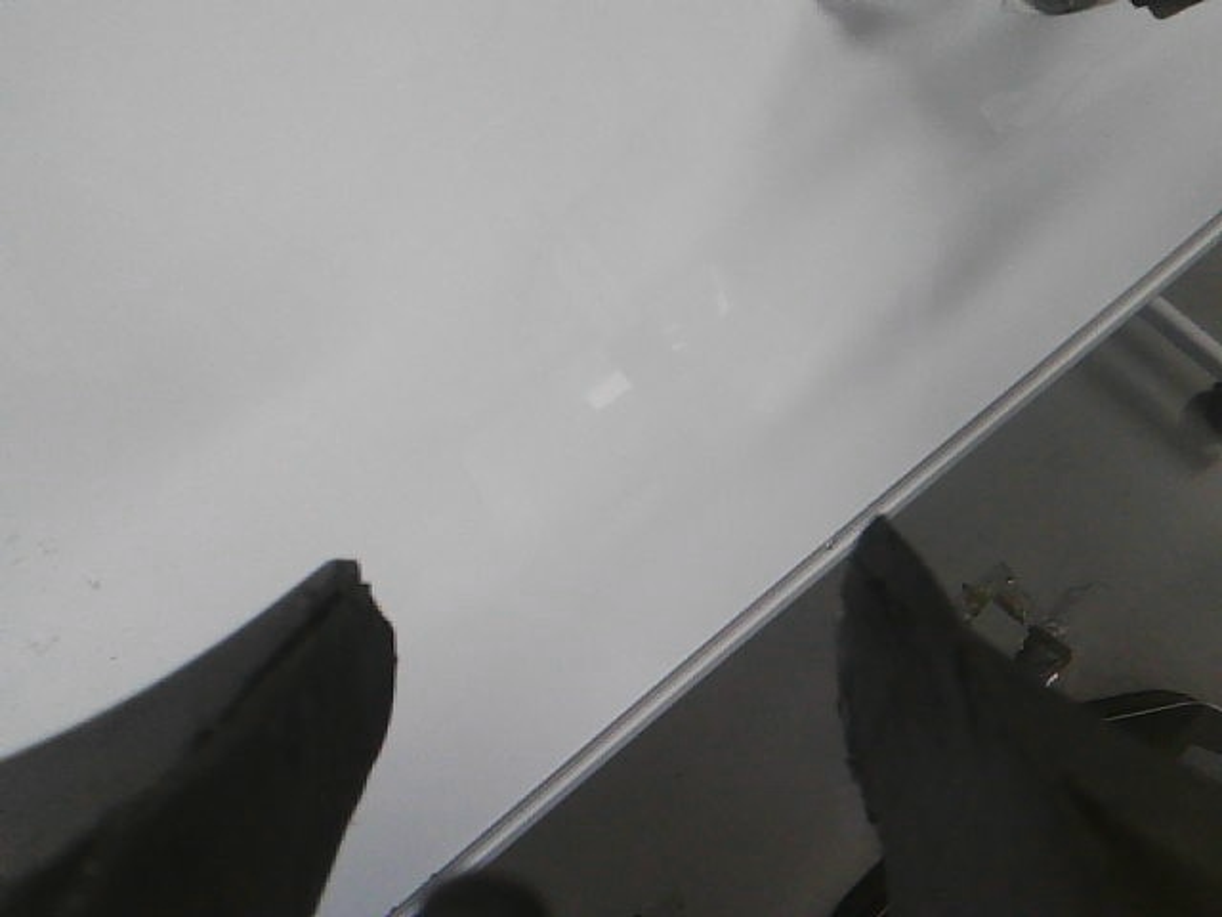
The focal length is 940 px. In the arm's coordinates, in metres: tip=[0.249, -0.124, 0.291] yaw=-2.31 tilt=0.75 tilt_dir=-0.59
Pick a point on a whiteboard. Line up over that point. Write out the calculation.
Whiteboard: at (545, 310)
Going straight down, the gripper lands at: (701, 792)
Gap right in the image ≈ -0.044 m
Gap up in the image ≈ 0.146 m
Image right, in the arm's axes = (cos(yaw), sin(yaw)) = (cos(-2.31), sin(-2.31)) = (-0.674, -0.739)
Image up, in the arm's axes = (-sin(yaw), cos(yaw)) = (0.739, -0.674)
Move = gap right × image right + gap up × image up = -0.044 × (-0.674, -0.739) + 0.146 × (0.739, -0.674) = (0.138, -0.066) m
New position = tip + move = (0.249, -0.124) + (0.138, -0.066) = (0.387, -0.190) m
Distance to move = √(0.138² + (-0.066)²) = 0.153 m
Lined up to begin with (within 0.02 m)? 0.153 ≥ 0.02, so no
